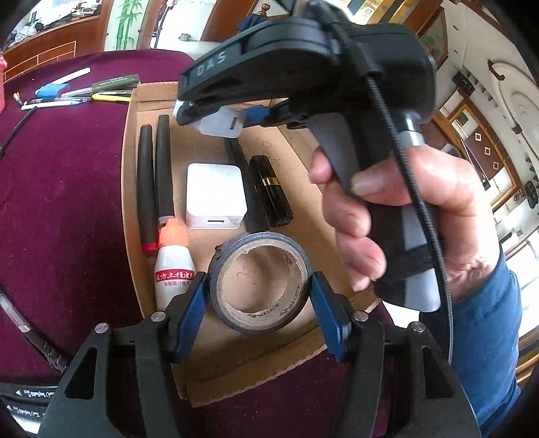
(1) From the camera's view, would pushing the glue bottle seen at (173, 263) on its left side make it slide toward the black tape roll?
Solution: Yes
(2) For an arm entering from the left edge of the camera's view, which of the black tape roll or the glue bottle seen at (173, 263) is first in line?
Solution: The glue bottle
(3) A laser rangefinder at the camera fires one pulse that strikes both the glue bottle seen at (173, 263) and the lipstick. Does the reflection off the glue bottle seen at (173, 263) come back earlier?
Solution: Yes
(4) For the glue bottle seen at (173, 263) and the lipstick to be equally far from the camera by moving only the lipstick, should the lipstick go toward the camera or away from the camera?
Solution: Toward the camera
